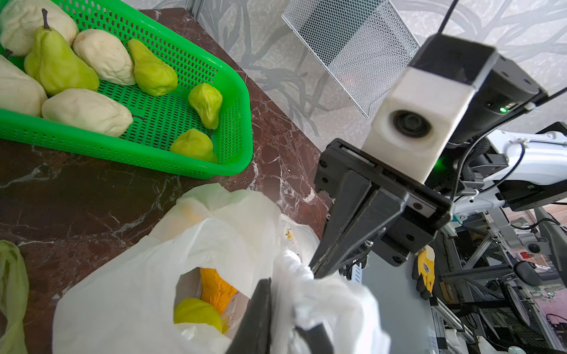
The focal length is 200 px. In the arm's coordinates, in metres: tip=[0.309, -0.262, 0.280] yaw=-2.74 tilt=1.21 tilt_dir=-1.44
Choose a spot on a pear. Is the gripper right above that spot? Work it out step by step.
Pear: pixel (196, 312)
Where the gripper would land: (282, 288)
Error right in the image ≈ 0.019 m, ignoring height (the point only appears left of the landing spot because of the viewpoint)
Error up in the image ≈ 0.006 m, ignoring height (the point only appears below the landing spot because of the viewpoint)
Image right, in the arm's axes = (cos(yaw), sin(yaw)) = (cos(-2.74), sin(-2.74)) = (-0.920, -0.391)
Image up, in the arm's axes = (-sin(yaw), cos(yaw)) = (0.391, -0.920)
Move = error right × image right + error up × image up = 0.019 × (-0.920, -0.391) + 0.006 × (0.391, -0.920) = (-0.015, -0.013) m
Goal = tip + move = (0.309, -0.262) + (-0.015, -0.013) = (0.294, -0.275) m
Distance to move = √((-0.015)² + (-0.013)²) = 0.01985 m
Lined up (within 0.02 m)? 0.01985 < 0.02, so yes
